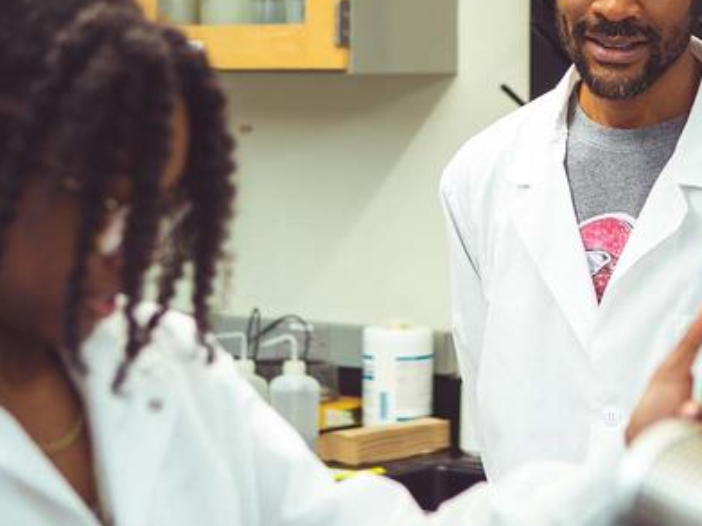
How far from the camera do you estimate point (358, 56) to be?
3.11 metres

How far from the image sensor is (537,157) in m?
2.46

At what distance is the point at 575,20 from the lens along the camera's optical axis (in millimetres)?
2319

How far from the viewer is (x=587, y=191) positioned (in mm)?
2433

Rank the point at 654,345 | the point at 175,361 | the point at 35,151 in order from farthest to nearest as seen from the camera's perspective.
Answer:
the point at 654,345, the point at 175,361, the point at 35,151

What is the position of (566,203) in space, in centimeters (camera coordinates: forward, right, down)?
(241, 27, -7)

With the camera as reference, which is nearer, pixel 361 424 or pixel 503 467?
pixel 503 467

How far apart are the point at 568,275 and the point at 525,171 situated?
0.17 m

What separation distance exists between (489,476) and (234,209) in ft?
3.55

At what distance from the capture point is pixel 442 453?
3.17 metres

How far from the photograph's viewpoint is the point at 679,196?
91.6 inches

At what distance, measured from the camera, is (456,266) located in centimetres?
260

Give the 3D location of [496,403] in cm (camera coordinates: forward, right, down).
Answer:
(240, 18, 17)

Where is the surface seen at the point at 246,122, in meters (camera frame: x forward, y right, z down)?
(3.56, -0.19, -0.26)

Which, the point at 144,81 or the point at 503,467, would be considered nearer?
the point at 144,81

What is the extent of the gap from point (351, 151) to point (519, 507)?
2083mm

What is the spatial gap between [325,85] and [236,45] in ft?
1.25

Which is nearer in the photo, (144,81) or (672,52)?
(144,81)

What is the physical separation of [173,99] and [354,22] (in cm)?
179

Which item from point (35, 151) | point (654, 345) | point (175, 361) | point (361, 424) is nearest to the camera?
point (35, 151)

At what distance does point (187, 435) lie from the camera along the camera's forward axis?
149 cm

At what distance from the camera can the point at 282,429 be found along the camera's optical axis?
1.61 meters

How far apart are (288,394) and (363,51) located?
56 cm
